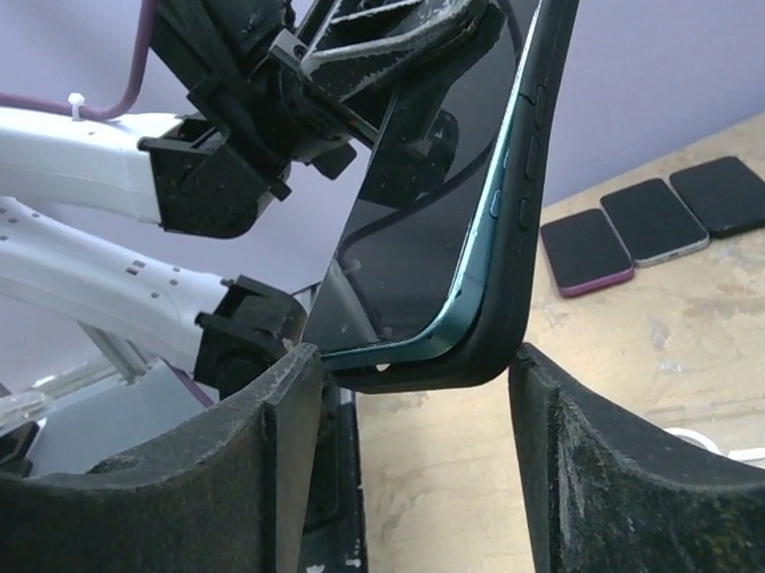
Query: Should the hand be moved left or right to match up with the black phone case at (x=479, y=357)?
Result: right
